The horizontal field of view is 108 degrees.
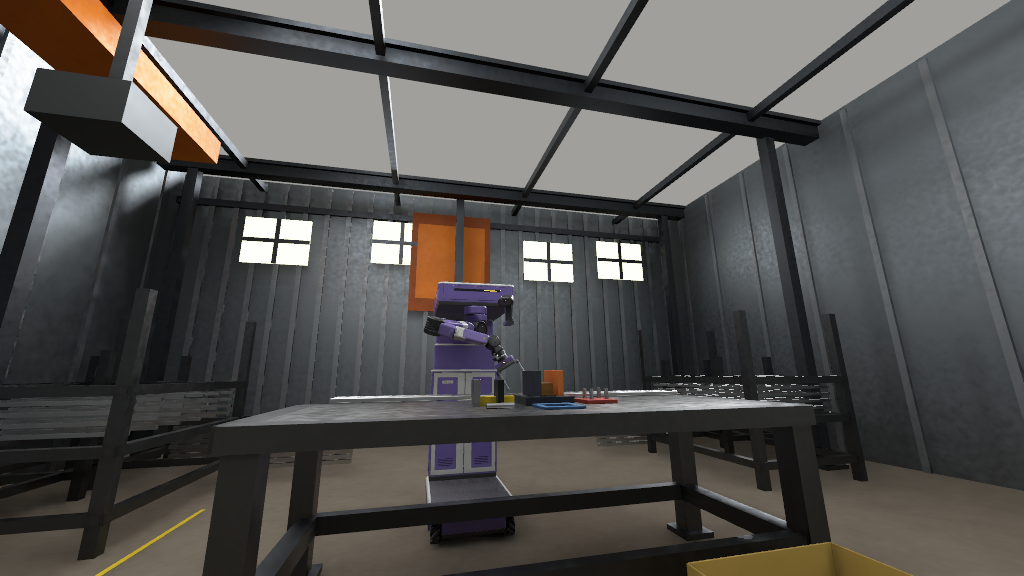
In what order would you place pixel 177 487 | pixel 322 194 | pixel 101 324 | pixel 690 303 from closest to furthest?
pixel 177 487 < pixel 101 324 < pixel 322 194 < pixel 690 303

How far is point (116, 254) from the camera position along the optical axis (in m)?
4.442

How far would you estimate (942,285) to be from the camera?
3436 mm

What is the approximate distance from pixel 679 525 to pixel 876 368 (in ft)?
10.855

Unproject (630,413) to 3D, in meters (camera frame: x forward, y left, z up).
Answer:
(1.419, -0.448, -0.474)

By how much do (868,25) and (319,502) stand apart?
19.073 ft

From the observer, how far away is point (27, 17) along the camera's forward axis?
7.617ft

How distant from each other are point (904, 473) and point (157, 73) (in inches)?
288.80

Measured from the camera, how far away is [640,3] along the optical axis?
289.4cm

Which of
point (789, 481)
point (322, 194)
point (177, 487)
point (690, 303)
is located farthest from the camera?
point (690, 303)

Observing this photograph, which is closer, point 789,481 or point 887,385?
point 789,481

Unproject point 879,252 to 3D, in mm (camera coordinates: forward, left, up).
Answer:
(3904, -3823, 369)

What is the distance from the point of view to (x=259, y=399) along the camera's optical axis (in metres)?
5.186

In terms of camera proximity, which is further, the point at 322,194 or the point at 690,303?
the point at 690,303

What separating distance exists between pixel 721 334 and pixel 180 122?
712.3 cm

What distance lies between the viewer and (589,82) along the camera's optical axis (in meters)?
3.686

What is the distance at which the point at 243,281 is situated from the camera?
5.513 m

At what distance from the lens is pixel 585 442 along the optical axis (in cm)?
513.2

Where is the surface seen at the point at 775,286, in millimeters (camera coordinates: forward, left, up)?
(5060, -3553, 20)

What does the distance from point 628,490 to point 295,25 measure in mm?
4305

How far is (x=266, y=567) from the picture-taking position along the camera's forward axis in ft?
4.255

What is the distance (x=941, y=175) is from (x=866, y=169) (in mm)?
657

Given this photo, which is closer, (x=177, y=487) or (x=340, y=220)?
(x=177, y=487)
